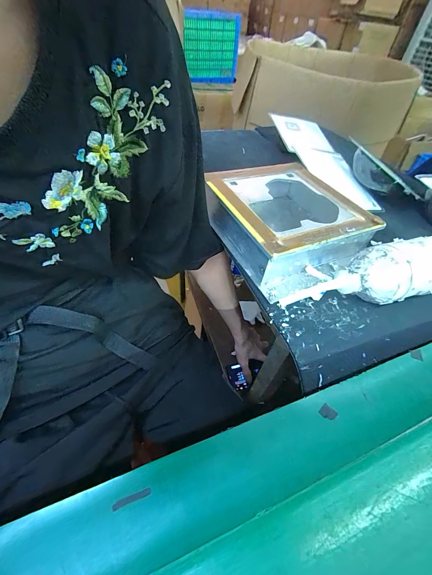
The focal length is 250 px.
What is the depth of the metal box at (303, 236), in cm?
39.1
